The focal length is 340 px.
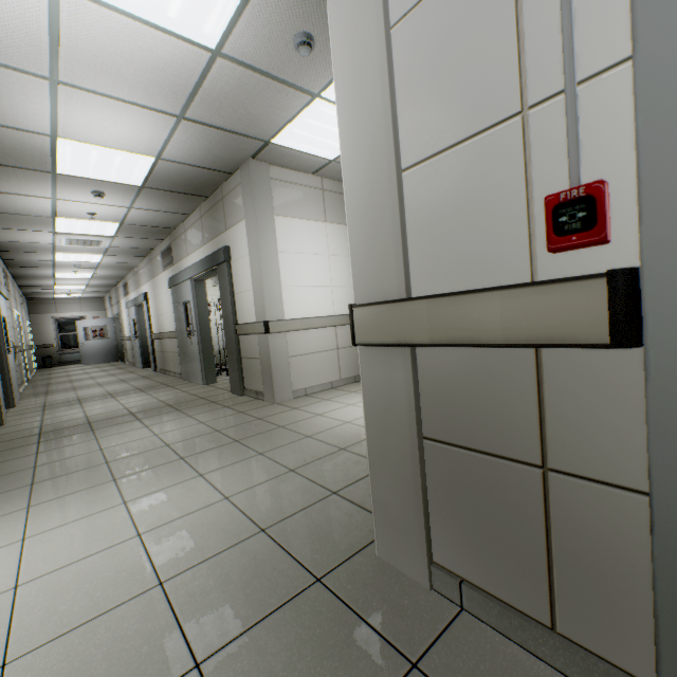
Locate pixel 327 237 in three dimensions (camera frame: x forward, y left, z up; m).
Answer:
(5.32, 0.17, 1.59)

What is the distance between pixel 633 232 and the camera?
78cm

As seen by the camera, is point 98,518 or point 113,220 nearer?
point 98,518

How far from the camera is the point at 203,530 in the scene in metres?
1.87

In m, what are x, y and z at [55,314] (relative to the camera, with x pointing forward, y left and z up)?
(16.64, 13.91, 1.17)

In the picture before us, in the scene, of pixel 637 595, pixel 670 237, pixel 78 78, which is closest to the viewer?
pixel 670 237

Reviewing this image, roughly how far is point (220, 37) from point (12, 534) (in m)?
3.64

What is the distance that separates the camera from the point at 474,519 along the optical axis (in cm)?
118

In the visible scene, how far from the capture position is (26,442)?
3904 millimetres

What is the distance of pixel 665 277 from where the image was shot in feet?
2.39

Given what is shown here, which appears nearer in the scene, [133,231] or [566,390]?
[566,390]

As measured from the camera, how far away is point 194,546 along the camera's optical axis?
1739 mm

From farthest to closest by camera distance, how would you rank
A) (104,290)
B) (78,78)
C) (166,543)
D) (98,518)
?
(104,290) → (78,78) → (98,518) → (166,543)

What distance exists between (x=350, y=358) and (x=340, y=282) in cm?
124

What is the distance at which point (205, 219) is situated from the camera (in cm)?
589

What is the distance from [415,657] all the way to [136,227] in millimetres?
7940

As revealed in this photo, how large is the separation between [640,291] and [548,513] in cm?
66

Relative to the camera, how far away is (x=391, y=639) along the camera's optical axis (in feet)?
3.76

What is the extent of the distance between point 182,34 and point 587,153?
3028 millimetres

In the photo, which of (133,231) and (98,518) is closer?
(98,518)

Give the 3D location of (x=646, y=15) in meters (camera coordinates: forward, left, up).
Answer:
(0.71, -0.64, 0.67)

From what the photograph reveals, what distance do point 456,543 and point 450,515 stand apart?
99 millimetres

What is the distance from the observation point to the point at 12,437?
420 cm
